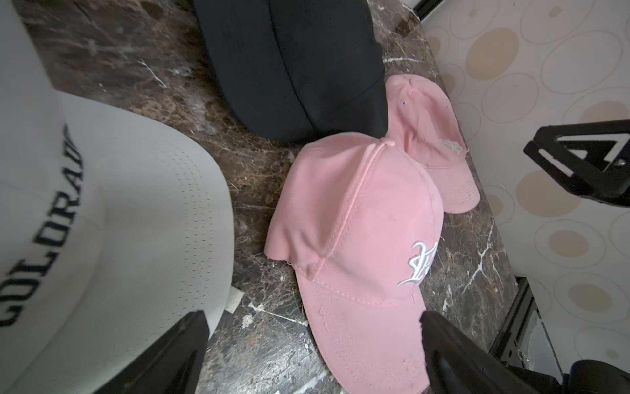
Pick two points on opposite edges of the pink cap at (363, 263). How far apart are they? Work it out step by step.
Physical span ≈ 14.0 cm
Endpoints: (267, 255), (427, 269)
Span in the image = √((427 − 267)² + (269 − 255)²) = 161 px
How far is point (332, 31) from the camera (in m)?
0.212
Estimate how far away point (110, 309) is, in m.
0.121
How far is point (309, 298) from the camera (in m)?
0.198
